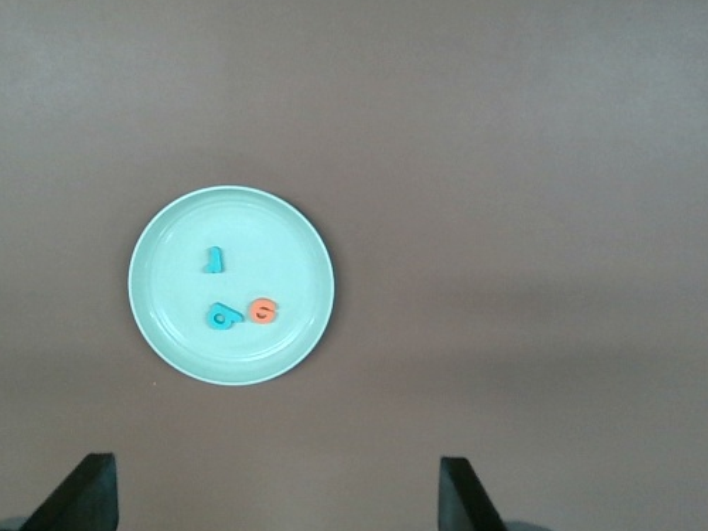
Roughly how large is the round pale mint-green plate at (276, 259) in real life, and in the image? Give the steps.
Actual span ≈ 19.7 cm
Opposite edges: (129, 286), (333, 286)
Span in pixels = 333 − 129 = 204 px
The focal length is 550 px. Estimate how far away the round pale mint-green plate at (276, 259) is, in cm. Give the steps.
Depth = focal length × actual span ÷ span in pixels = 550 × 19.7 ÷ 204 = 53.1 cm
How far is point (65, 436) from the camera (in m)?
0.588
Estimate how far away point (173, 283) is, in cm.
54.8
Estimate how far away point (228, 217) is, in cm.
53.6
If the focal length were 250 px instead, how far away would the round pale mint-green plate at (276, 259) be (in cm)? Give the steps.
Depth = focal length × actual span ÷ span in pixels = 250 × 19.7 ÷ 204 = 24.1 cm
